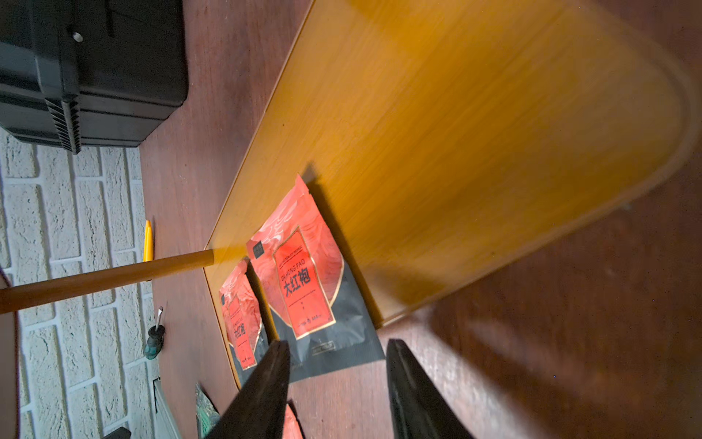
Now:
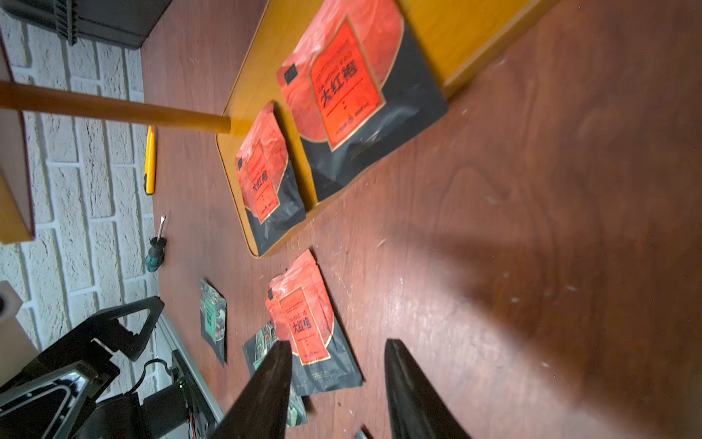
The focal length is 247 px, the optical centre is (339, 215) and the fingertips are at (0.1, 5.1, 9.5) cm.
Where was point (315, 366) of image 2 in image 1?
out of view
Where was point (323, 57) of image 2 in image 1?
[283, 250]
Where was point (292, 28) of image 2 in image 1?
[258, 203]
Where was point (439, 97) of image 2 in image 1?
[378, 338]
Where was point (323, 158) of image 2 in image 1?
[290, 341]
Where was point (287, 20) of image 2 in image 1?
[253, 195]
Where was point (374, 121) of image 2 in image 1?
[328, 332]
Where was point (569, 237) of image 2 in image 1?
out of view
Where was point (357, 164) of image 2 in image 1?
[319, 363]
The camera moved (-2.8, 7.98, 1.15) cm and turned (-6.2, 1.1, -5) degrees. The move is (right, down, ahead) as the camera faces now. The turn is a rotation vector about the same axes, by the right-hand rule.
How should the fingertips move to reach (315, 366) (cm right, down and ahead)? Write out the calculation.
In image 1: out of view, so can't triangulate
Depth ≈ 18.7 cm
Right of the camera ≈ -1.8 cm
Down from the camera ≈ 10.7 cm
Offset = (right, down, depth) - fingertips = (-1.8, 10.7, 18.7) - (0.1, 5.1, 9.5) = (-1.9, 5.6, 9.2) cm
Between the fingers? no
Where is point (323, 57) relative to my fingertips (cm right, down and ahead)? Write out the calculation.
In image 1: (283, 250)
Lens distortion: small, but non-square pixels can throw off triangulation
Depth ≈ 13.3 cm
Right of the camera ≈ -0.9 cm
Down from the camera ≈ -7.9 cm
Offset = (right, down, depth) - fingertips = (-0.9, -7.9, 13.3) - (0.1, 5.1, 9.5) = (-1.0, -13.0, 3.8) cm
Between the fingers? no
